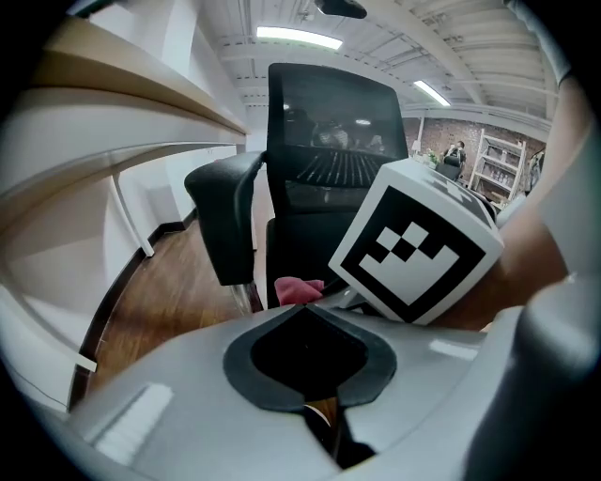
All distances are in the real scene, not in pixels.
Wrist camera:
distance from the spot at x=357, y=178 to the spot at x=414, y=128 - 5.390 metres
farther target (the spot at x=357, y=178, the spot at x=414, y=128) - the spot at x=414, y=128
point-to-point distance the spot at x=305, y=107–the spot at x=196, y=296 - 0.987 metres
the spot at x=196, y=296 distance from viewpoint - 0.658 metres
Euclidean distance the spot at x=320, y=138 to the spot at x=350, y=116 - 0.143 metres
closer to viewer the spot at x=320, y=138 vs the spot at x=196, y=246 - the spot at x=320, y=138
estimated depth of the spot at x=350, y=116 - 0.358 metres
